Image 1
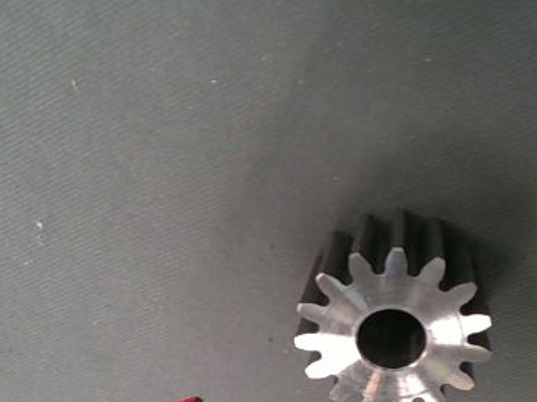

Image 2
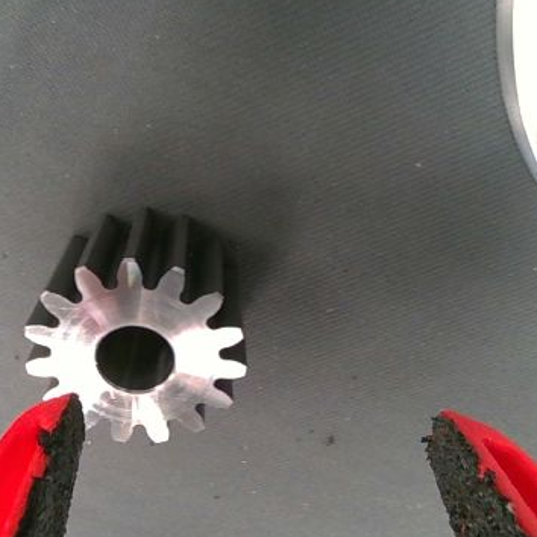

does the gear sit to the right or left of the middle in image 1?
right
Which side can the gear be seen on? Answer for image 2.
left
